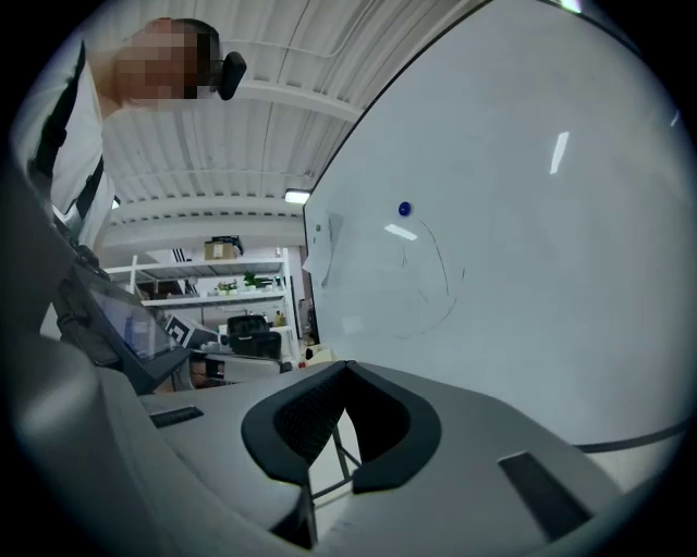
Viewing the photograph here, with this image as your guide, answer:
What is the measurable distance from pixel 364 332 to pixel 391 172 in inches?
18.19

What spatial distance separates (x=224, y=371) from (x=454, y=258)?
0.41 m

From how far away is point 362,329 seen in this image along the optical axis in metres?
0.49

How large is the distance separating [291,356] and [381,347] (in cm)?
218.2

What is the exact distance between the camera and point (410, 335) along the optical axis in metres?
0.35

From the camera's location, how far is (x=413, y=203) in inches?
13.23

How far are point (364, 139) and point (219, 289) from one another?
88.87 inches

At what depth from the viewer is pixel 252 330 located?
117.6cm

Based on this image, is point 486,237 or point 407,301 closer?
point 486,237

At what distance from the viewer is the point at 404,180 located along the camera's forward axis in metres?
0.35

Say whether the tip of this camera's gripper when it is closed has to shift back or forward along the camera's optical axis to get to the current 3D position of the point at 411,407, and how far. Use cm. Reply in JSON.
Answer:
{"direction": "back", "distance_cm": 5.2}

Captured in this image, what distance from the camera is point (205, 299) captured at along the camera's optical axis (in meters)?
1.61

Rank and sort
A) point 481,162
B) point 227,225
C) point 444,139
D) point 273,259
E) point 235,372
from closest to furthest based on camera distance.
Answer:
point 235,372 < point 481,162 < point 444,139 < point 273,259 < point 227,225

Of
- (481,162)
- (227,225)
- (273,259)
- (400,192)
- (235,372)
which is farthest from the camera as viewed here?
(227,225)

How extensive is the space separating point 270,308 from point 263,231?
1427mm

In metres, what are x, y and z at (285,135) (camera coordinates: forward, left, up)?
(1.446, 0.699, 1.590)

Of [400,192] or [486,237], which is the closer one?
[486,237]

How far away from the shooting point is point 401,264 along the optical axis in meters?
0.37

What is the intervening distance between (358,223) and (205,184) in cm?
265.1

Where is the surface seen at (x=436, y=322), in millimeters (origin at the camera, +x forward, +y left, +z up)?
(302, -179, -95)

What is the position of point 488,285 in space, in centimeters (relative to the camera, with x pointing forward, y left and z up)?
(22.2, -23.3, -1.6)

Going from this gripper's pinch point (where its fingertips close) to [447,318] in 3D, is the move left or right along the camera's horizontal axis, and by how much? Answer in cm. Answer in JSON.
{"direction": "right", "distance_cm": 19.9}

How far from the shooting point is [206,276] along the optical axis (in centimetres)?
206.4

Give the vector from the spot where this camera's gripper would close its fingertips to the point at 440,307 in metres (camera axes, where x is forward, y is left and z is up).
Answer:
(0.189, -0.190, -0.009)

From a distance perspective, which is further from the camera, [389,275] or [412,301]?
[389,275]

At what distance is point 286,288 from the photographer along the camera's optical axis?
82.81 inches

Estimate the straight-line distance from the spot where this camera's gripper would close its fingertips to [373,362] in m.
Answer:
0.42
